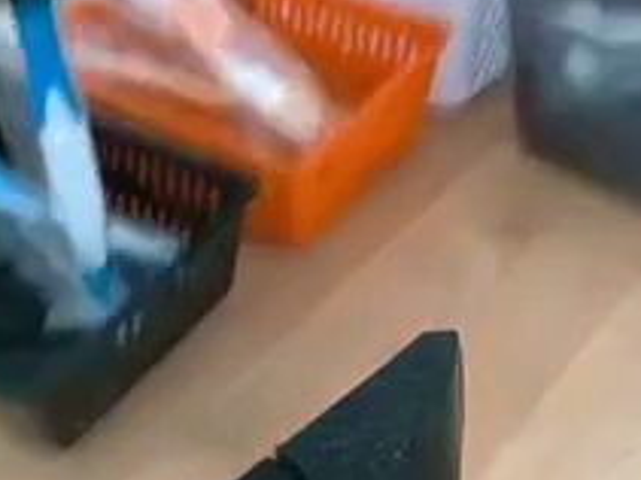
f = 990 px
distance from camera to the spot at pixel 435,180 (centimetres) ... 42.7
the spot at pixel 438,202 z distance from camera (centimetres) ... 41.7
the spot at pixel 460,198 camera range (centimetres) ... 41.8
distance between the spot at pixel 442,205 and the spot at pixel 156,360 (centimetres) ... 13.2
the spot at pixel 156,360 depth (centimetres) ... 36.4
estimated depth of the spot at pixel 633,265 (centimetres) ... 38.1
